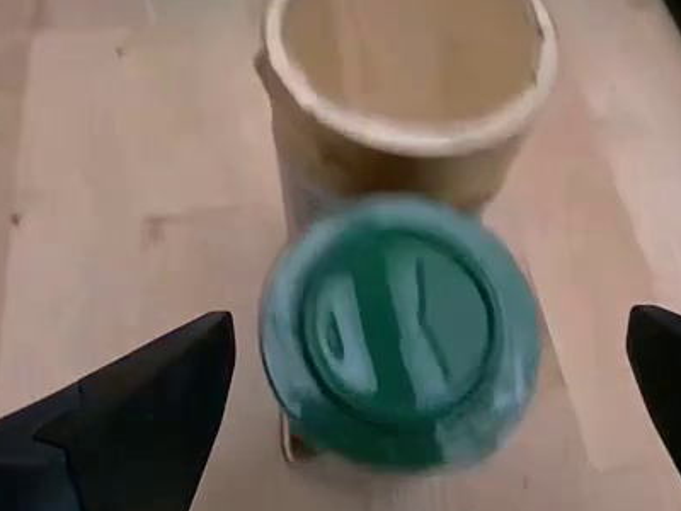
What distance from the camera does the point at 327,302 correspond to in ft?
0.280

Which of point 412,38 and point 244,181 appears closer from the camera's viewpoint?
point 412,38

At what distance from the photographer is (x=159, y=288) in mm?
200

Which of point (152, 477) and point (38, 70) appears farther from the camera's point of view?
point (38, 70)

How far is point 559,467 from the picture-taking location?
0.586 feet

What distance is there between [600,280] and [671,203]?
0.167 feet

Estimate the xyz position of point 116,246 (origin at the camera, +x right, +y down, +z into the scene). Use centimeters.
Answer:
(-8.1, -0.4, 20.6)

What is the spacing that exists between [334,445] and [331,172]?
51mm

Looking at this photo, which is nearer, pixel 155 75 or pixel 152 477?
pixel 152 477

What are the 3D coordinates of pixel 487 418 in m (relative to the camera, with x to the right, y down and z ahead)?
(0.021, 0.024, 0.079)

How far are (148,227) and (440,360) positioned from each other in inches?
6.10

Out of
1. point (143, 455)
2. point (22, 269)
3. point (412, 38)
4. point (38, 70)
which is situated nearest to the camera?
point (143, 455)

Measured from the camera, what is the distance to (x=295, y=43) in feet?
0.340

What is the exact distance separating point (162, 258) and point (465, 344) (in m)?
0.147

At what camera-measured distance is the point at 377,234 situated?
0.293 ft

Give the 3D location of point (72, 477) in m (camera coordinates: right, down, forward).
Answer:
(-0.029, 0.024, 0.061)

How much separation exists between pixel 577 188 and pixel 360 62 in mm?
150

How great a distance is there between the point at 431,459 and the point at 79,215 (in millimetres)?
177

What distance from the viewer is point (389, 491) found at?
0.175m

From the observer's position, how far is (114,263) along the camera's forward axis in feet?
0.666

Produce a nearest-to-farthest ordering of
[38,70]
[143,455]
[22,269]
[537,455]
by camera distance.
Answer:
[143,455] < [537,455] < [22,269] < [38,70]

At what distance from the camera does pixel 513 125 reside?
0.096 metres

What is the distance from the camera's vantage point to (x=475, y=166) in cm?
9.9
